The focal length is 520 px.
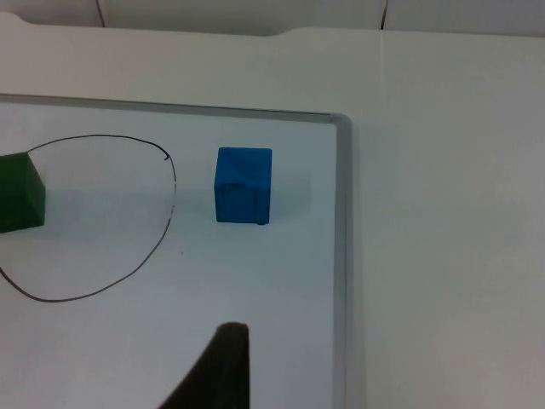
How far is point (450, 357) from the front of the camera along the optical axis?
1.307ft

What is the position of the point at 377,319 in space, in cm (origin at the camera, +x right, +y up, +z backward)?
(8.5, -8.1, -41.9)

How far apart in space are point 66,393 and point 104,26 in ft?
1.88

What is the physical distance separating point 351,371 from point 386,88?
366 mm

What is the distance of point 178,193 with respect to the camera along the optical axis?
0.51 m

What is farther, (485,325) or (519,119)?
(519,119)

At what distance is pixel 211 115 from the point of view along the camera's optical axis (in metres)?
0.59

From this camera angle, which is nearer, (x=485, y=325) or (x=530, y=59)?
(x=485, y=325)

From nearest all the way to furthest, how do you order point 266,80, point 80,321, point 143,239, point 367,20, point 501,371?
1. point 501,371
2. point 80,321
3. point 143,239
4. point 266,80
5. point 367,20

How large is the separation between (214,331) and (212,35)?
1.458 ft

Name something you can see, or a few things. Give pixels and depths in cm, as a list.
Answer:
- blue cube (243, 184): 44.8 cm

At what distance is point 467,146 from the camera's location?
55.3 cm

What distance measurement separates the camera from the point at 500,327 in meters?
0.41

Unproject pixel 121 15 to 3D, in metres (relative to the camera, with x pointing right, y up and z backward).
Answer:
(-0.216, 0.292, -0.751)

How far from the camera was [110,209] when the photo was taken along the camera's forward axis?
0.50 meters

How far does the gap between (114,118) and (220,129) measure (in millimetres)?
122

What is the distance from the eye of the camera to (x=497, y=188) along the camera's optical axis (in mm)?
514

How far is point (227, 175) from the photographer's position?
0.45 m
